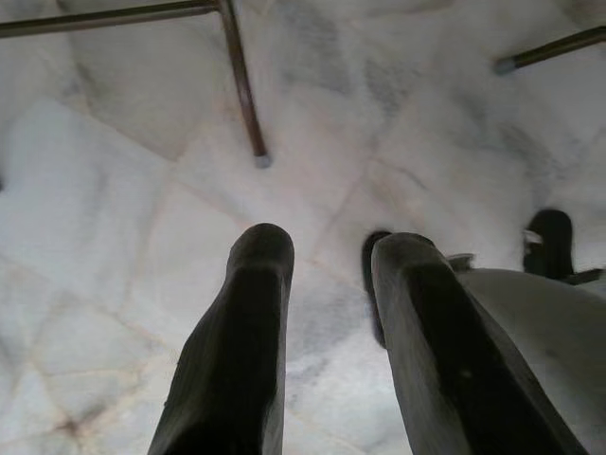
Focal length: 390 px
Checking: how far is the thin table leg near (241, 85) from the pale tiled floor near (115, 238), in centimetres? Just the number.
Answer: 33.6
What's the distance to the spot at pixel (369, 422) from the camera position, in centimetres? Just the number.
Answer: 64.8
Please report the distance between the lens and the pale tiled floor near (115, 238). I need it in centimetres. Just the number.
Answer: 65.1
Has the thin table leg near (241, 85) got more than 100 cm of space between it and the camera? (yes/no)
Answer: no
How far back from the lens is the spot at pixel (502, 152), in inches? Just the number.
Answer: 24.2
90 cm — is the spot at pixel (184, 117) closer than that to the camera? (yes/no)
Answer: yes
